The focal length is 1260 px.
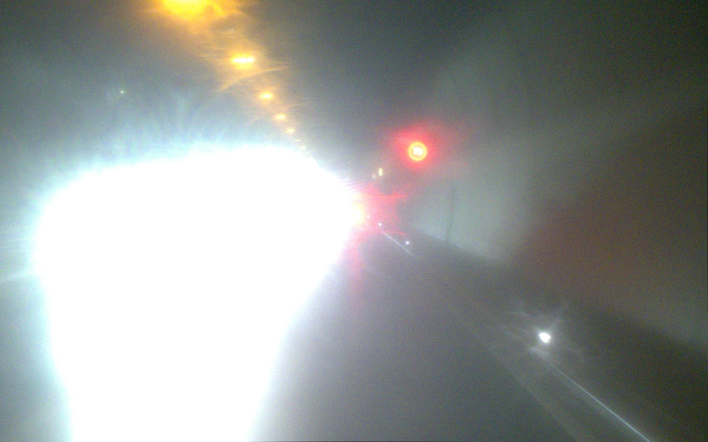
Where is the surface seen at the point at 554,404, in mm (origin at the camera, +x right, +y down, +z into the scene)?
(1486, 1372, 9279)

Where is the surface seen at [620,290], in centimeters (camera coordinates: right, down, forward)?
(299, 81, 1402)

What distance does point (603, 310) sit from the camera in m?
14.7

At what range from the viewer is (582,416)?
331 inches

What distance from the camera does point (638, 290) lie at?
45.9 ft

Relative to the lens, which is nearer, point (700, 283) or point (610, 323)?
point (700, 283)

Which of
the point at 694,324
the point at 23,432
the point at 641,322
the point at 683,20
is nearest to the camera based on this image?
the point at 23,432

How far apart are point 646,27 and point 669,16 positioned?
99 cm

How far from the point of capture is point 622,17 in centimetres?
1403

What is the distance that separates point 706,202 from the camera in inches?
459

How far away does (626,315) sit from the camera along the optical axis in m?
13.0

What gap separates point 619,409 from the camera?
831cm

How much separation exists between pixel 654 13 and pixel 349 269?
74.3 feet

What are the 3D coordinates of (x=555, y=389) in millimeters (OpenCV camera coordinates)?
(1606, 1356, 9954)

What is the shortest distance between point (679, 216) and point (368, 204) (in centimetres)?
2286

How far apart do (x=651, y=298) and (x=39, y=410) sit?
21.6 ft

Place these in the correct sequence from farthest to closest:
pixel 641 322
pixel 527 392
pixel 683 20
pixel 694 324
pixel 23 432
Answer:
1. pixel 641 322
2. pixel 683 20
3. pixel 694 324
4. pixel 527 392
5. pixel 23 432

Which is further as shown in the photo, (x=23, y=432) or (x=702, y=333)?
(x=702, y=333)

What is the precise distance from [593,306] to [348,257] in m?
20.0

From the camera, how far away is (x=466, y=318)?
15.7 metres

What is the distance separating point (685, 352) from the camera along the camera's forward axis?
10.8 m

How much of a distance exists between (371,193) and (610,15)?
2033cm

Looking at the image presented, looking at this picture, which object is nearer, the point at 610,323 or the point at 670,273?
the point at 670,273
